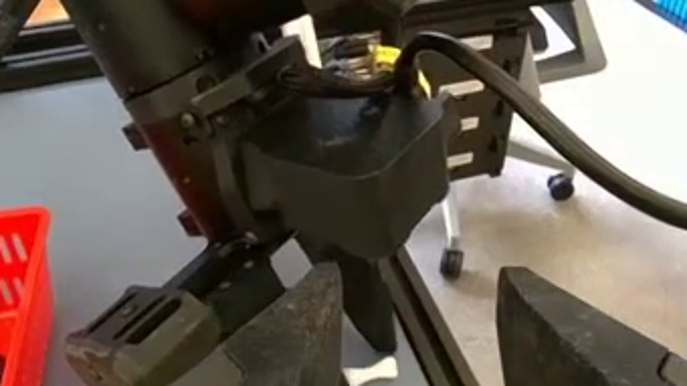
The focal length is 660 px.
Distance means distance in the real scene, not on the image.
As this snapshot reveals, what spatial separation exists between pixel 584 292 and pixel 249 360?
1443 millimetres

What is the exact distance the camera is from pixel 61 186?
0.398m

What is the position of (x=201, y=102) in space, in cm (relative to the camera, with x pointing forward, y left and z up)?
(21.5, 4.7, 3.0)

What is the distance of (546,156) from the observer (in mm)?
1661

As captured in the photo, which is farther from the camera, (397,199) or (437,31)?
(437,31)

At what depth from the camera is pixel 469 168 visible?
0.674 m

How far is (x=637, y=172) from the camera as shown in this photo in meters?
1.719

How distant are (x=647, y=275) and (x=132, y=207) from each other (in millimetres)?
1327

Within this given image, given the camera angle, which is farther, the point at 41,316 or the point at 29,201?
the point at 29,201

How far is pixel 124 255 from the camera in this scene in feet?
1.164

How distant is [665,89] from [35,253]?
213.1 centimetres

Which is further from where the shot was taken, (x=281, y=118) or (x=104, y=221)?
(x=104, y=221)

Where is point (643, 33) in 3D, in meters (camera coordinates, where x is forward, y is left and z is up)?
(2.337, -1.075, 0.572)

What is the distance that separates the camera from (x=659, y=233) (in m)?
1.539

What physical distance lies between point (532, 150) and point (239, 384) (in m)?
1.675

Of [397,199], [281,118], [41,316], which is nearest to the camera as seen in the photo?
[397,199]

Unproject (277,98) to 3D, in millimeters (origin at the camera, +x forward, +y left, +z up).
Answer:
(235, 24, 34)

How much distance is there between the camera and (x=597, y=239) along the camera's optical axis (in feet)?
5.019

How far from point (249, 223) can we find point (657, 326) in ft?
4.301

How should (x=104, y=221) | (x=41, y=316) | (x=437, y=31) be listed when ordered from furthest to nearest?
(x=437, y=31) → (x=104, y=221) → (x=41, y=316)

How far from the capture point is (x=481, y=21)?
57.5 centimetres

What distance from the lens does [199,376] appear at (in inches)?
2.68

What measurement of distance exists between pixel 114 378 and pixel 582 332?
0.163m
